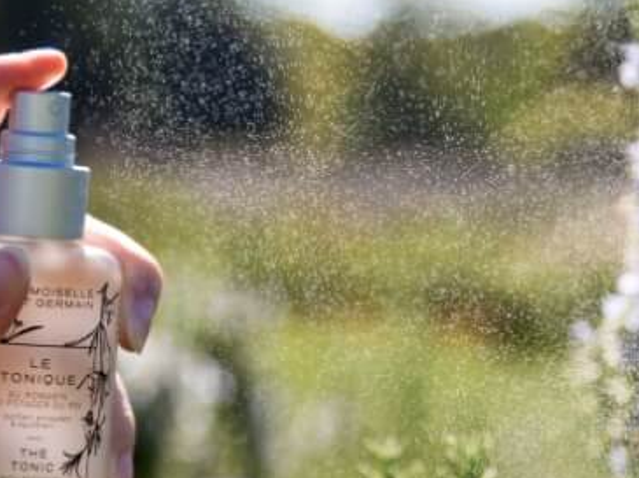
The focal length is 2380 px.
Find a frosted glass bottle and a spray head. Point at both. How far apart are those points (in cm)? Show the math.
Frosted glass bottle: pixel (28, 393), depth ~ 63.2 cm
Spray head: pixel (35, 172), depth ~ 64.5 cm
Difference in the image plane ~ 5.9 cm
Depth difference = 64.5 - 63.2 = 1.3 cm
Distance = sqrt(difference in the image plane**2 + depth difference**2) = sqrt(5.9**2 + 1.3**2) = 6.0 cm
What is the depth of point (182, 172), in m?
0.714
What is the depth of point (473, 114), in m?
0.637
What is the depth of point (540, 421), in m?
0.631
